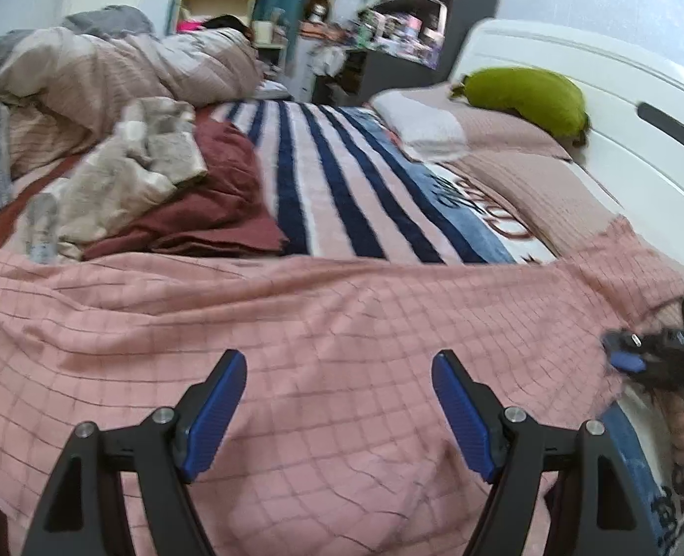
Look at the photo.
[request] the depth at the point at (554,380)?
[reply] 7.5 inches
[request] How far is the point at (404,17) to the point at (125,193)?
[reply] 83.2 inches
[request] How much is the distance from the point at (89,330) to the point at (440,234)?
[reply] 14.3 inches
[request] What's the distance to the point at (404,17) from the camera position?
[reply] 55.2 inches
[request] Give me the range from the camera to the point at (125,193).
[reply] 7.8 inches
